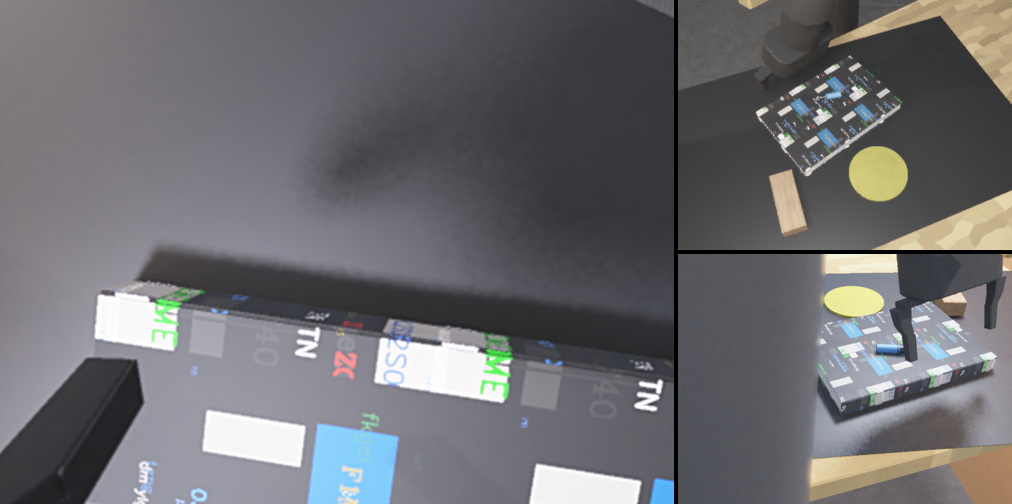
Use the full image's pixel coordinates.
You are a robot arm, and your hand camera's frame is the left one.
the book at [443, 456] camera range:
17.6 centimetres
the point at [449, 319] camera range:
19.3 centimetres
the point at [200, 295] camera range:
19.5 centimetres
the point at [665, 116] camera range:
17.8 centimetres
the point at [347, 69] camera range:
19.0 centimetres
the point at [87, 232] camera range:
20.7 centimetres
